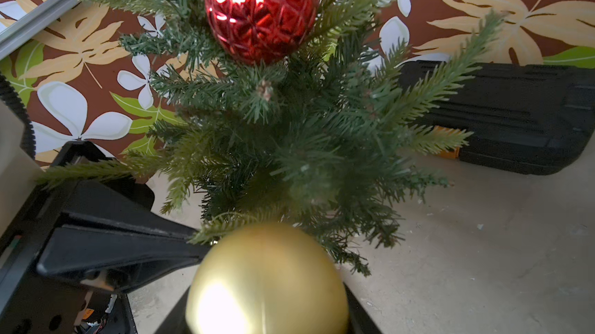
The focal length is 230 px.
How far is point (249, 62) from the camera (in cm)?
12.2
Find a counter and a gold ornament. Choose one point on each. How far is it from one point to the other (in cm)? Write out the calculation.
Counter: at (473, 263), depth ≈ 28.7 cm
Gold ornament: at (266, 300), depth ≈ 6.6 cm
Offset across the image ≈ 26.8 cm
Depth offset = 28.7 - 6.6 = 22.1 cm
Straight-line distance = √(offset across the image² + depth offset²) = √(26.8² + 22.1²) = 34.7 cm
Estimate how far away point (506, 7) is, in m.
0.35
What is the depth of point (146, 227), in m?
0.12
